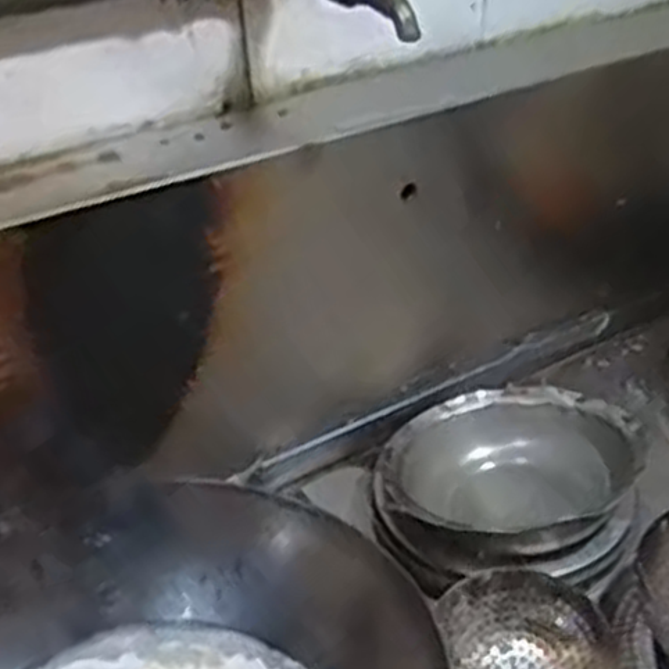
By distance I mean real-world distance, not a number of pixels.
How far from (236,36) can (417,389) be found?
447mm

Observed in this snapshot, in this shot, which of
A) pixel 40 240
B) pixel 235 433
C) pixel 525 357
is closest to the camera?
pixel 40 240

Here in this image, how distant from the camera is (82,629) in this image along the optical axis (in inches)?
36.97

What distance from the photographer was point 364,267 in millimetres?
1158

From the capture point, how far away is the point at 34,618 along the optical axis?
93.2 cm

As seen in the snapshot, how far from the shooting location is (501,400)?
129.1 cm

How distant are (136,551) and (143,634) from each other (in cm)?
7.7

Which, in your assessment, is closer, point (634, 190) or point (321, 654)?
point (321, 654)

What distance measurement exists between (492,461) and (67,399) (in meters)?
0.480

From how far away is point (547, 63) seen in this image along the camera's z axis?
1335mm

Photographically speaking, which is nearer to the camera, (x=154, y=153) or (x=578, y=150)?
(x=154, y=153)

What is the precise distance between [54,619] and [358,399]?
1.520 ft

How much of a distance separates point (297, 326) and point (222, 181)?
218 mm

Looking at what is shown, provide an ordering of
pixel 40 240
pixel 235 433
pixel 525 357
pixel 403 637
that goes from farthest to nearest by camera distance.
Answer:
1. pixel 525 357
2. pixel 235 433
3. pixel 40 240
4. pixel 403 637

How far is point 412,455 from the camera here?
122.1 centimetres

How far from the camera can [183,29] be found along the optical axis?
1.052 metres

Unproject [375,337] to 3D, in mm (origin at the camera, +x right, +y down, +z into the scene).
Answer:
(50, 6, 1219)

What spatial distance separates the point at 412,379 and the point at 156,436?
0.352 meters

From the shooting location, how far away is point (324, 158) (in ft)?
3.452

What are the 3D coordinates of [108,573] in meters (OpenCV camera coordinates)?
(-0.201, 0.219, 0.966)

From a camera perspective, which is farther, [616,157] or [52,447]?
[616,157]

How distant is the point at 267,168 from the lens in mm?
1020

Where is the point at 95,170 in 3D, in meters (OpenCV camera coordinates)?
(-0.207, -0.141, 1.005)
